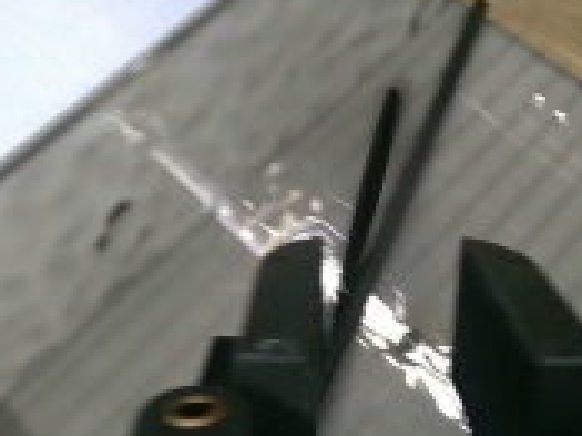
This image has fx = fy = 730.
<question>So which is further, the spot at pixel (41,377) or the spot at pixel (513,347)?
1) the spot at pixel (41,377)
2) the spot at pixel (513,347)</question>
<answer>1</answer>
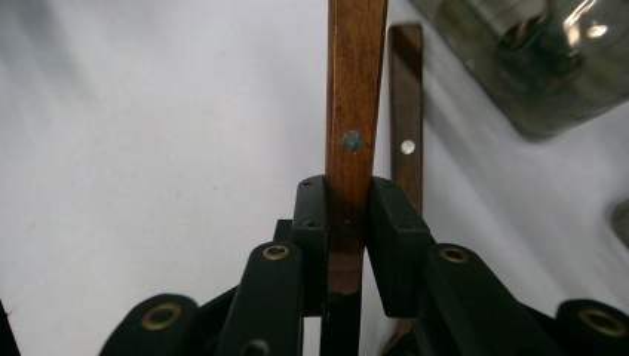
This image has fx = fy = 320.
<question>So which is further, the spot at pixel (579,177) or the spot at pixel (85,341)?
1) the spot at pixel (579,177)
2) the spot at pixel (85,341)</question>
<answer>2</answer>
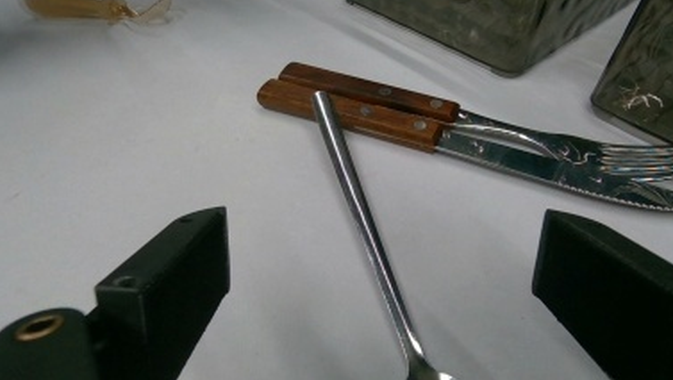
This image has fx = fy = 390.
<question>So which is further, the spot at pixel (157,27) or the spot at pixel (593,282)?
1) the spot at pixel (593,282)
2) the spot at pixel (157,27)</question>
<answer>2</answer>
